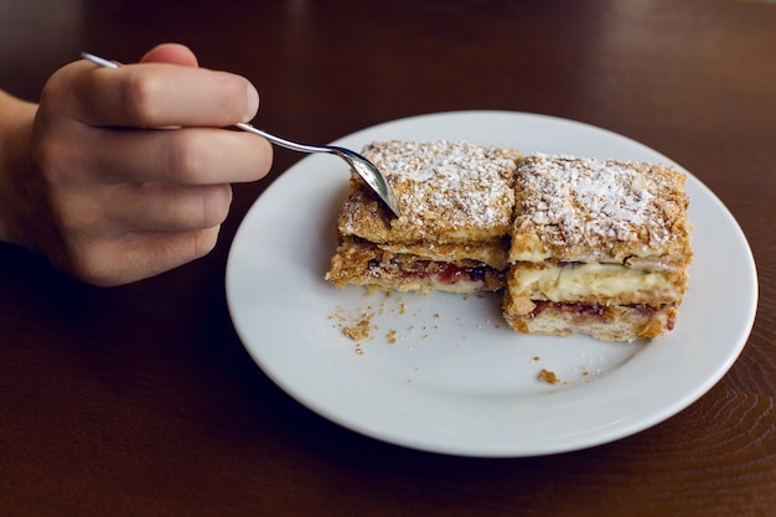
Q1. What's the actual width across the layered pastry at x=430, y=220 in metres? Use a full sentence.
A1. The layered pastry at x=430, y=220 has a width of 0.068 metres.

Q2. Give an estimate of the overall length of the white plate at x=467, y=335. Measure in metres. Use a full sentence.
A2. The estimated length of the white plate at x=467, y=335 is 0.196 metres.

